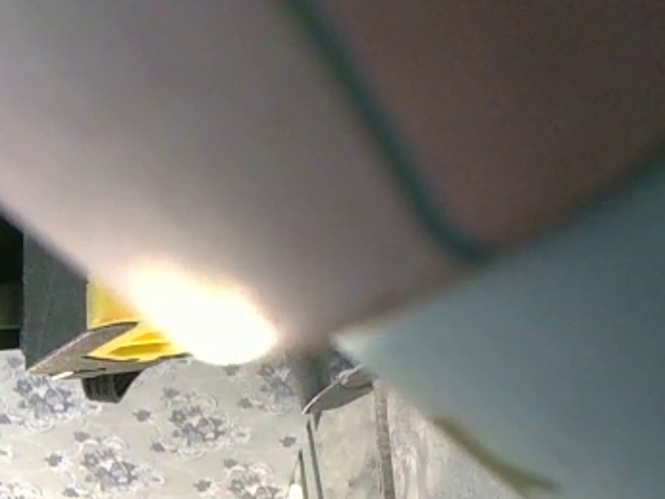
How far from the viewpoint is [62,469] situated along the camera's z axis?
66.4 cm

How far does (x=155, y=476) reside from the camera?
0.68 metres

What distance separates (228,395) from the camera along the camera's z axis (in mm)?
665

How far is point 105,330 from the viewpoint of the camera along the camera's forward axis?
0.10 meters

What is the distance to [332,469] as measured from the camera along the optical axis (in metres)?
0.54
